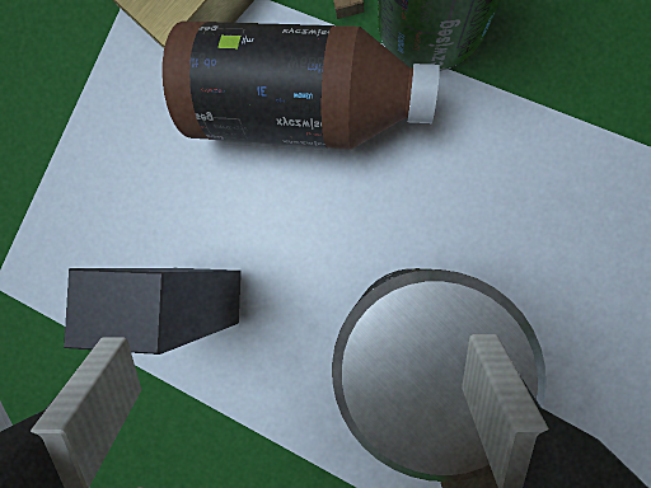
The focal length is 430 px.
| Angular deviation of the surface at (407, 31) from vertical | 0° |
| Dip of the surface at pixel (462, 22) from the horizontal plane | 90° |
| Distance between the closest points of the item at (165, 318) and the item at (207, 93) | 7.5 centimetres |
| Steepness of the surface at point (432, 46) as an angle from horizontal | 90° |
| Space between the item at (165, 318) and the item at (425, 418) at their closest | 7.2 centimetres |
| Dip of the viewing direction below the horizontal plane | 82° |
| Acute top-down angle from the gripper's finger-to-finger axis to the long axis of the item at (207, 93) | 7° |
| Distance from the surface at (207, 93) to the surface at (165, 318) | 11.5 centimetres |
